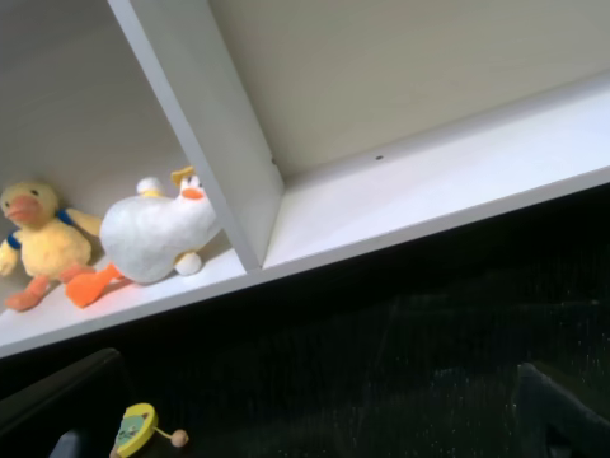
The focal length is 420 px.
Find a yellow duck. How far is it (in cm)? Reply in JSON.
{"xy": [52, 246], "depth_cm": 42.5}
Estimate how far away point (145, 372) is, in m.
0.415
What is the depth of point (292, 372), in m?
0.344
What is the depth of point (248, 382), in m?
0.352
